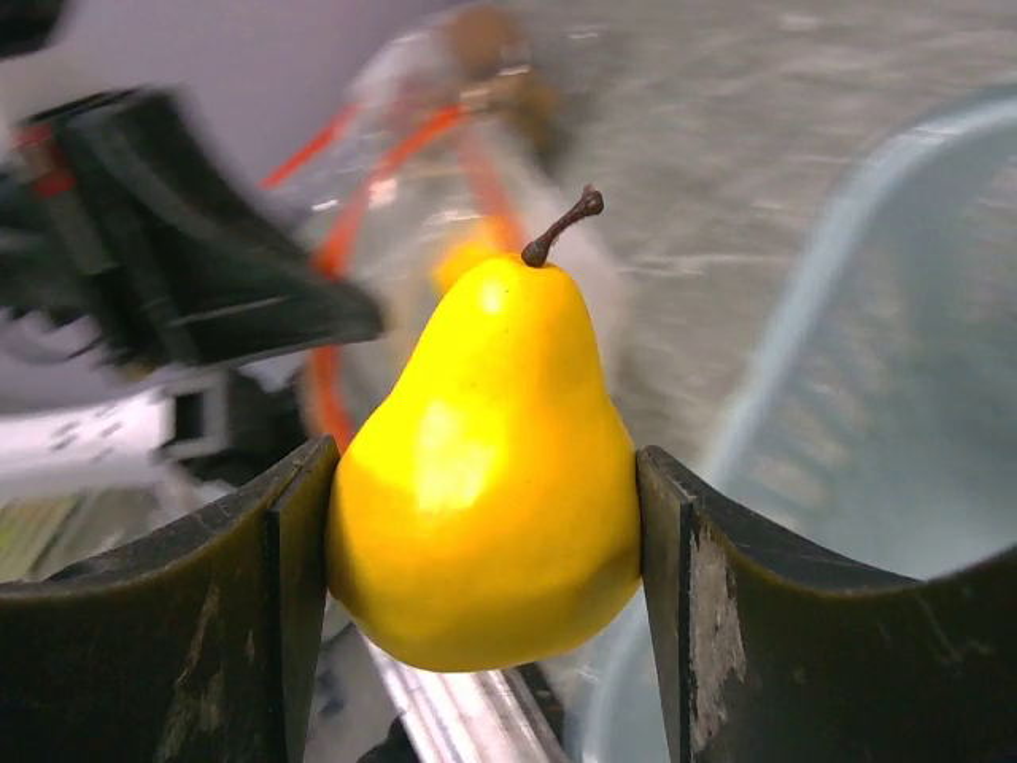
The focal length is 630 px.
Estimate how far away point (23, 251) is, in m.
0.228
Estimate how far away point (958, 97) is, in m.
0.361
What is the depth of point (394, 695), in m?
0.472
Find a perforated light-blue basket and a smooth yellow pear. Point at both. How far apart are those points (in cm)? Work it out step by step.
Perforated light-blue basket: pixel (870, 428), depth ≈ 34.1 cm
Smooth yellow pear: pixel (485, 515), depth ≈ 10.9 cm
Offset across the image ≈ 19.9 cm
Depth offset = 34.1 - 10.9 = 23.2 cm
Straight-line distance = sqrt(offset across the image^2 + depth offset^2) = sqrt(19.9^2 + 23.2^2) = 30.6 cm
